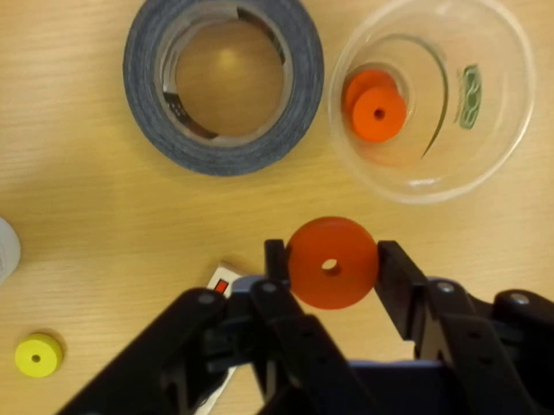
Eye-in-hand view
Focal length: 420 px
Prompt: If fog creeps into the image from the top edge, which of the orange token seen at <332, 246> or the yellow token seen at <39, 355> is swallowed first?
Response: the orange token

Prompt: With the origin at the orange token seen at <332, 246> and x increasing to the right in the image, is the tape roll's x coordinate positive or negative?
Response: negative

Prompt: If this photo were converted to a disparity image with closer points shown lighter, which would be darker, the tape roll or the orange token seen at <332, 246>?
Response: the tape roll

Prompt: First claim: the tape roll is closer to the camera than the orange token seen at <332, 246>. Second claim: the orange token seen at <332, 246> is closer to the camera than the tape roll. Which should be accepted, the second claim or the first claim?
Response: the second claim

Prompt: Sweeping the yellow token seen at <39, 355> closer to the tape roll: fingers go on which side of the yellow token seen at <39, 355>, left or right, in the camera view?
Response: left

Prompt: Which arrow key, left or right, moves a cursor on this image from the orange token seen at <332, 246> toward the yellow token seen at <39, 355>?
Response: left

